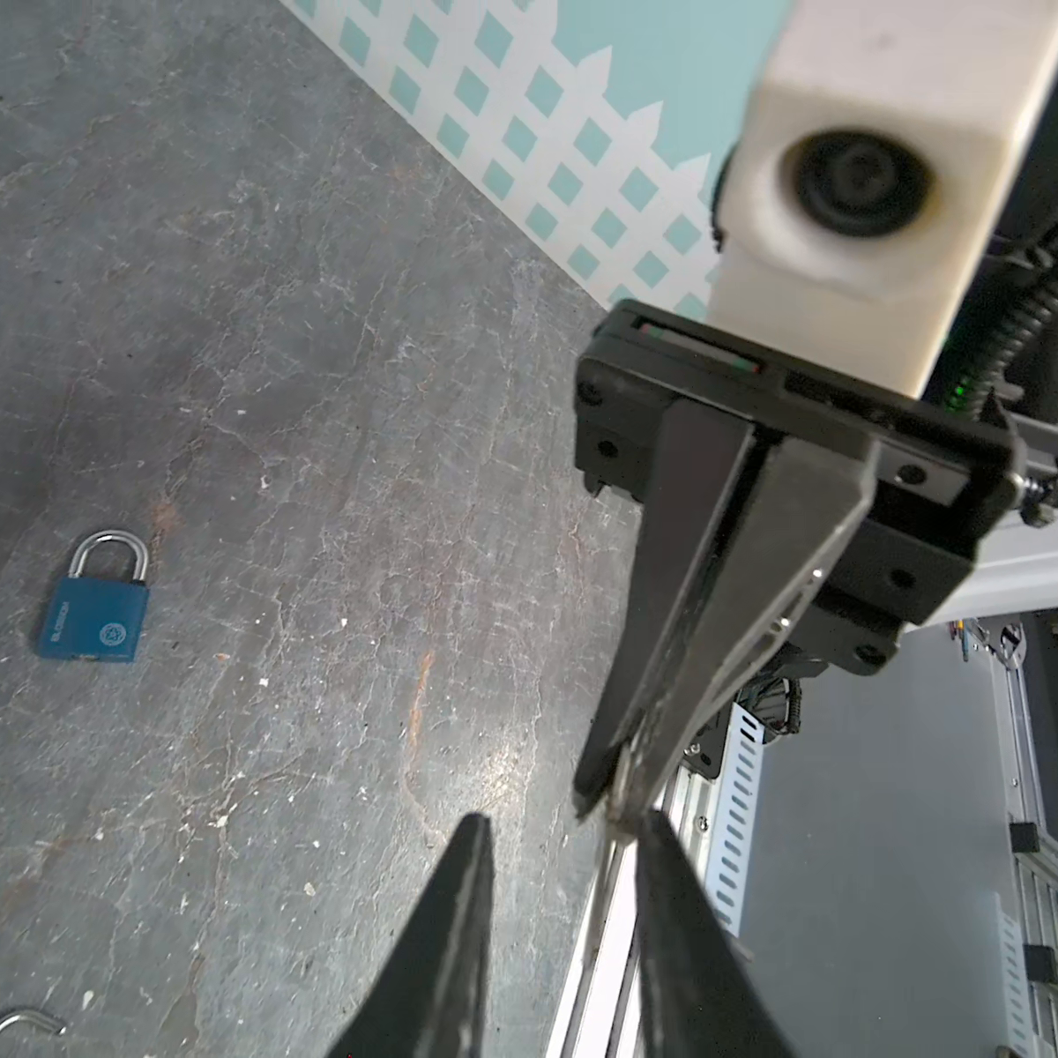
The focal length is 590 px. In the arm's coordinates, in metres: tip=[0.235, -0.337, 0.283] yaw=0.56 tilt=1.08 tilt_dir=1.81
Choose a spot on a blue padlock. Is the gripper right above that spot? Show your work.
Blue padlock: pixel (93, 622)
Spot straight below the gripper: (275, 871)
Gap right in the image ≈ -0.104 m
Gap up in the image ≈ 0.097 m
Image right, in the arm's axes = (cos(yaw), sin(yaw)) = (cos(0.56), sin(0.56)) = (0.847, 0.531)
Image up, in the arm's axes = (-sin(yaw), cos(yaw)) = (-0.531, 0.847)
Move = gap right * image right + gap up * image up = -0.104 * (0.847, 0.531) + 0.097 * (-0.531, 0.847) = (-0.140, 0.027) m
New position = tip + move = (0.235, -0.337) + (-0.140, 0.027) = (0.095, -0.310) m
Distance to move = sqrt((-0.140)^2 + 0.027^2) = 0.143 m
Lined up (within 0.02 m)? 0.143 >= 0.02, so no
